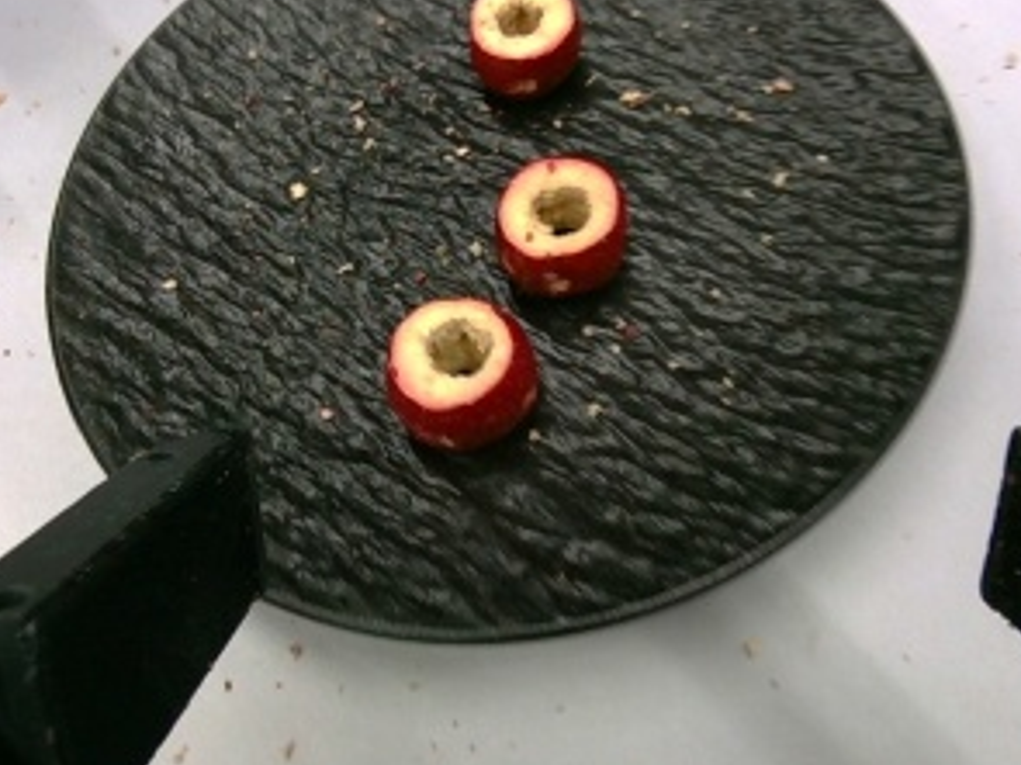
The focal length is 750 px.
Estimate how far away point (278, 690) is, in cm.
15.3
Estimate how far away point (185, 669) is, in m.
0.07
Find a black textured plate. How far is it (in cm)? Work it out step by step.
Pixel: (738, 368)
Edges: (50, 306), (956, 306)
Size in the image = 956 - 50 = 906 px
Physical size ~ 19.5 cm
Distance from the camera = focal length * physical size / size in the image = 750 * 19.5 / 906 = 16.1 cm
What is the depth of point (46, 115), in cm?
22.3
